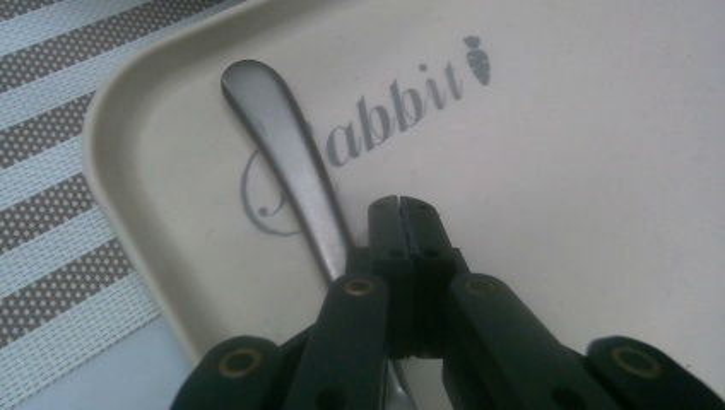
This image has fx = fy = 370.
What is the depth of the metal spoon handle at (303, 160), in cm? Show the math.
Actual size ~ 1.5 cm
Edges: (277, 175), (319, 152)
Size in pixels = sqrt((319 - 277)**2 + (175 - 152)**2) = 48 px
Depth = focal length * actual size / size in pixels = 370 * 1.5 / 48 = 11.6 cm
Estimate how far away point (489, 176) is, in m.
0.13
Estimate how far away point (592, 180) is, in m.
0.13
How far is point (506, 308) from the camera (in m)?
0.07
